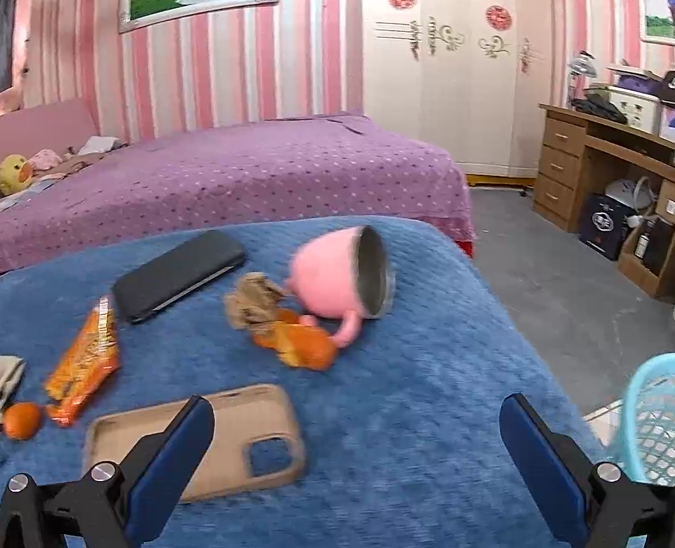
Let me know whether the orange snack wrapper at (x=86, y=363) is farther from the camera than 7 inches.
yes

Let me know whether pixel (x=245, y=496) is farther from the camera than 15 inches.
no

Let me know whether pixel (x=504, y=194) is farther from the camera than 60 inches.
yes

Let me know whether the crumpled brown paper at (x=253, y=301) is farther from the camera than 4 inches.
yes

Let me know whether the pink cup at (x=338, y=281) is farther from the camera than 20 inches.
no

